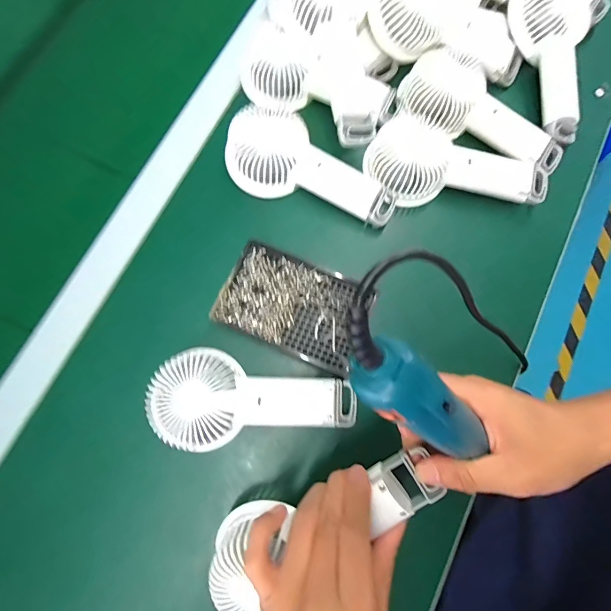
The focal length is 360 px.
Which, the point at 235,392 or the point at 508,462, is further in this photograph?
the point at 235,392

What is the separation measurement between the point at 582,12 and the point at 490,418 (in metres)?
0.452

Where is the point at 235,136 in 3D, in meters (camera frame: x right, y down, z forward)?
(-0.070, -0.168, 0.355)

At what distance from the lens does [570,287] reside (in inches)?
45.13

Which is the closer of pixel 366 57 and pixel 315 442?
pixel 315 442

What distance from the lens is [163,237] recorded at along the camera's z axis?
0.437 meters

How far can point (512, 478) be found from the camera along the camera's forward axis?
0.223 metres

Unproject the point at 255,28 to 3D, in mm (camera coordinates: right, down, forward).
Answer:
(-57, -313, 404)

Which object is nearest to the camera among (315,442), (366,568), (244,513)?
(366,568)

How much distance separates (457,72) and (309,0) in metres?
0.165

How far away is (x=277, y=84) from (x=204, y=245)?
212 millimetres

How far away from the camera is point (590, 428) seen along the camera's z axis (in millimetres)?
232

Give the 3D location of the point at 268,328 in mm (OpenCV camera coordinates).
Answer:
(-35, 22, 337)

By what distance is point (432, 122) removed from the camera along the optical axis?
377 millimetres

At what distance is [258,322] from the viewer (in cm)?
33.8

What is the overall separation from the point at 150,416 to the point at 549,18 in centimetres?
55.9

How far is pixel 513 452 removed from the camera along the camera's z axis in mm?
227

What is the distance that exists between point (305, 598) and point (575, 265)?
1.318 m

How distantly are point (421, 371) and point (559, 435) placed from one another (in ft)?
0.443

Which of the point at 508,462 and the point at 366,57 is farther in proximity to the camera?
the point at 366,57

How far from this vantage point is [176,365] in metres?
0.308

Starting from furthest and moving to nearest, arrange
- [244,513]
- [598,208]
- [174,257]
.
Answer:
[598,208], [174,257], [244,513]

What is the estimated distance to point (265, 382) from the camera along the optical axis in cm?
32.0
